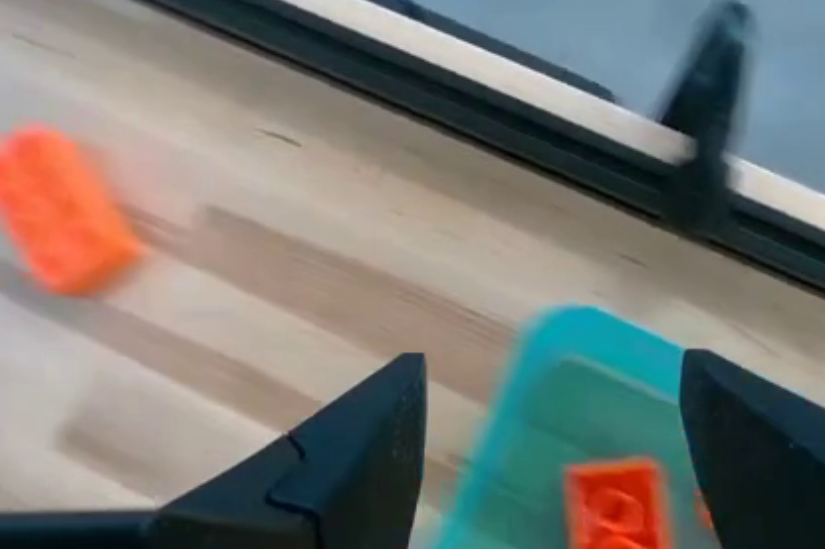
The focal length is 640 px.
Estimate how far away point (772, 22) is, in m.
1.272
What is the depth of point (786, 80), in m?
1.243
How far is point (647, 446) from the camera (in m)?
0.254
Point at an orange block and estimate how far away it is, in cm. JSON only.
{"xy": [62, 219], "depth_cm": 25.1}
